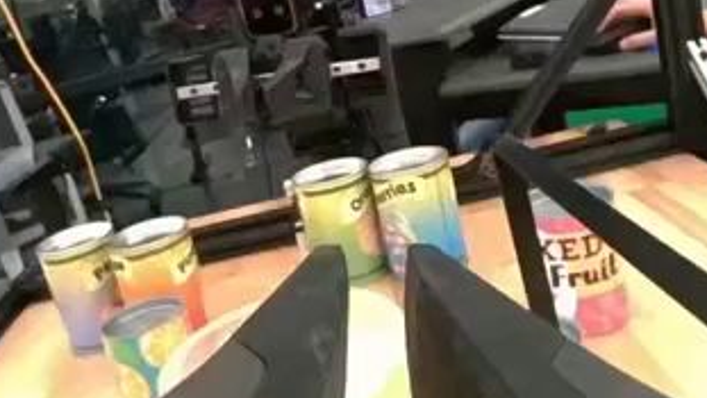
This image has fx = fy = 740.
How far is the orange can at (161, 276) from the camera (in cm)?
61.2
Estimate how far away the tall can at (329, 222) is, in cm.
61.5
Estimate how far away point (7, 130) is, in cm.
248.1
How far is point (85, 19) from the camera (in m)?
3.61
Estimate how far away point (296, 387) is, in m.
0.07
